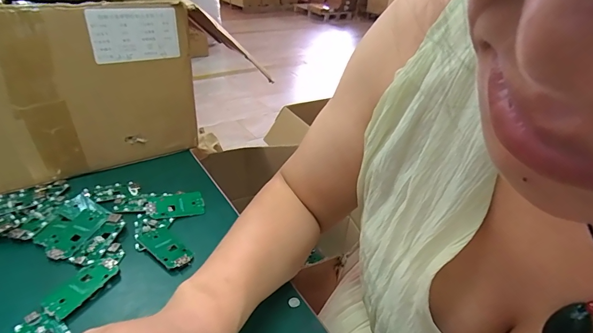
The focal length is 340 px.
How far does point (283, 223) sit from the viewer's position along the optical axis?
1.014 feet

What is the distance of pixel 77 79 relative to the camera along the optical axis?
1.309 ft

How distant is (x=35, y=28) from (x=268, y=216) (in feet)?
1.022

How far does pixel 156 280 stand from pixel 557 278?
31.4 centimetres

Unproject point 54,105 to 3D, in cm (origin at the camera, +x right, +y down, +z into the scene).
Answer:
(-28.0, -7.1, 39.8)

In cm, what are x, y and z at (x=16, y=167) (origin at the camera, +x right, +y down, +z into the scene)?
(-33.6, 0.1, 41.3)

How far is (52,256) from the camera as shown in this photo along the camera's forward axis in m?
0.341

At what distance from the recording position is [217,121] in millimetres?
2351

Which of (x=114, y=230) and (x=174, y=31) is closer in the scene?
(x=114, y=230)

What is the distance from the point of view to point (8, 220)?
37.1 centimetres

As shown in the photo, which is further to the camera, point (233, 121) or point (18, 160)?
point (233, 121)

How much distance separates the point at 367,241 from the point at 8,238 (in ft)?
1.193

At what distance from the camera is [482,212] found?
0.173 m

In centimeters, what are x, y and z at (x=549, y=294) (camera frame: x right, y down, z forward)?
(11.6, 5.9, 15.7)

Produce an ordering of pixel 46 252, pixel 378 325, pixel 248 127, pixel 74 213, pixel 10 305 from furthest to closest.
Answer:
pixel 248 127, pixel 74 213, pixel 46 252, pixel 10 305, pixel 378 325

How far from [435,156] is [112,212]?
0.360 m

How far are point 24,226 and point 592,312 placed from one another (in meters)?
0.466

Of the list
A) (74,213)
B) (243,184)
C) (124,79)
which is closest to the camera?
(74,213)

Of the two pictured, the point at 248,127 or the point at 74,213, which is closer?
the point at 74,213

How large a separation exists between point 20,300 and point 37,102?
215mm

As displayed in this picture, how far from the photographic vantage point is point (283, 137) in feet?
5.160

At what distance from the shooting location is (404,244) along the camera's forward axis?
0.692 ft

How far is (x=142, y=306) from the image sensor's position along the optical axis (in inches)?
12.11
